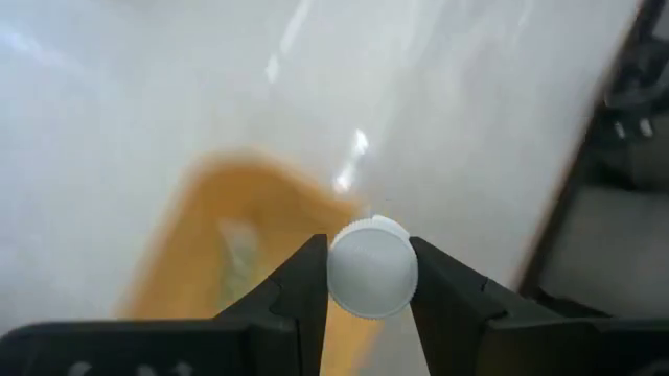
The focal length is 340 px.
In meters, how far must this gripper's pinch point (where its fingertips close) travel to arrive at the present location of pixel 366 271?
0.019

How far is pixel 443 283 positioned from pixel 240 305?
0.044 metres

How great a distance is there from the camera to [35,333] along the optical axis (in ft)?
0.114

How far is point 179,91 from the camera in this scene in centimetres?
25.5

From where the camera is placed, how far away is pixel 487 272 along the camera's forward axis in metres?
0.284

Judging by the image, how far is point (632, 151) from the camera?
0.941 feet

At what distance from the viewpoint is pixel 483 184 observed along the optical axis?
28.1 cm

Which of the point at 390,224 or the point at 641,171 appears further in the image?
the point at 641,171

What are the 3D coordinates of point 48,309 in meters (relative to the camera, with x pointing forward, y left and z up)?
(0.252, 0.217, -0.089)

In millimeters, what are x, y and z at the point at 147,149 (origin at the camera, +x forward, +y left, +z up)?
(254, 143, 31)

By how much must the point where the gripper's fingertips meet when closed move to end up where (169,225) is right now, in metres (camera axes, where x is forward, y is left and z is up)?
(0.079, 0.104, 0.000)

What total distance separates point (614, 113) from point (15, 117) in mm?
471

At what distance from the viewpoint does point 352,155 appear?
269 mm

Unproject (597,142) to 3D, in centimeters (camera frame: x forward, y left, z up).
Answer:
(28.6, -22.2, 4.2)

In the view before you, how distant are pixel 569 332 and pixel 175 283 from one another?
24.9 centimetres

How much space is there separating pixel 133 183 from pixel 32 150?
7.4cm

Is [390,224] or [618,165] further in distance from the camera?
[618,165]

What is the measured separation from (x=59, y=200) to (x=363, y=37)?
0.861 ft

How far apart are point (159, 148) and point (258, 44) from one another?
110 mm

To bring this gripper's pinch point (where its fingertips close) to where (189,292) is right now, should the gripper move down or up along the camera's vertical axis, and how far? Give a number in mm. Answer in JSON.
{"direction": "down", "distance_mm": 59}

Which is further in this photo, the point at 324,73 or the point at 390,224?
the point at 324,73

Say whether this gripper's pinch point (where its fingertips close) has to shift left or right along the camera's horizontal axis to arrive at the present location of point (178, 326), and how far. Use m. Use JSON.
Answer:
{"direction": "left", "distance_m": 0.027}

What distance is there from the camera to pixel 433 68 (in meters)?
0.273

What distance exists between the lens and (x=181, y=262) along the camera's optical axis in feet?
0.766

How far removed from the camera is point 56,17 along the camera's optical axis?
0.245 metres
